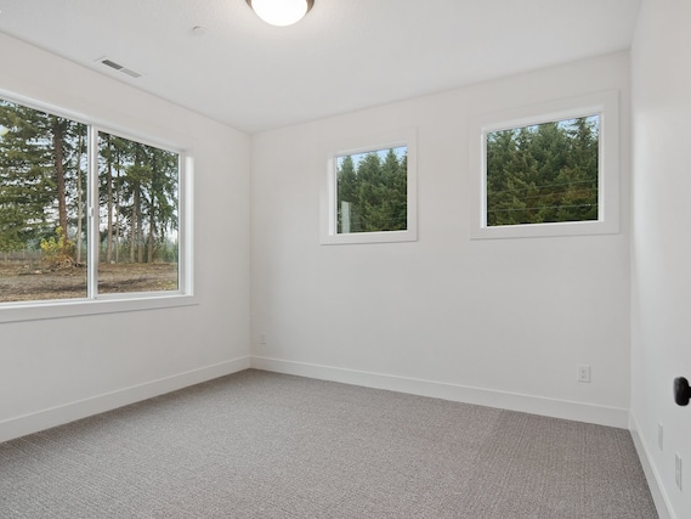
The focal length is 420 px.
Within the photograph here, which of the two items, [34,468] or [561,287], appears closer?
[34,468]

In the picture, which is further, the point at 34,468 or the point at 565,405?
the point at 565,405

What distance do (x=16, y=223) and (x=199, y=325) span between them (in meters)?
1.80

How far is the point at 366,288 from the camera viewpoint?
4.14m

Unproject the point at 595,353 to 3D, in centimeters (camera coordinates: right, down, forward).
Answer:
(184, 69, 317)

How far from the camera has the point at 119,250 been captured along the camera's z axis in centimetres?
365

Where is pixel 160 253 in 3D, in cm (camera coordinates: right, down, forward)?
(-178, -6, 405)

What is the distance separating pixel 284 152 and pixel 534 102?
2.53m

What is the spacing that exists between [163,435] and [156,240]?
1884mm

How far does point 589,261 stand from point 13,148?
4245 millimetres

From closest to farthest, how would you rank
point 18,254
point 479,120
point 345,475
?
1. point 345,475
2. point 18,254
3. point 479,120

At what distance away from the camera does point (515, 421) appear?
3.18 m

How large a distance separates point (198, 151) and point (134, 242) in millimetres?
1132

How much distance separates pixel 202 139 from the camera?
4296mm

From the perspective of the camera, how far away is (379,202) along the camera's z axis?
420 cm

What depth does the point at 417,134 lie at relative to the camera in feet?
12.8

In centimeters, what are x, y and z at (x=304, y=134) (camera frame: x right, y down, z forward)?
(-45, -135, 455)

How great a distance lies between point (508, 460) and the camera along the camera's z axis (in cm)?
255

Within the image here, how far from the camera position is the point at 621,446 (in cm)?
274

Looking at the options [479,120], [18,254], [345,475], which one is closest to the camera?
[345,475]

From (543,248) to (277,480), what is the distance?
255 cm

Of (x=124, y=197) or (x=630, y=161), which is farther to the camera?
(x=124, y=197)

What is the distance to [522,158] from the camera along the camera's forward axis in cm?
354
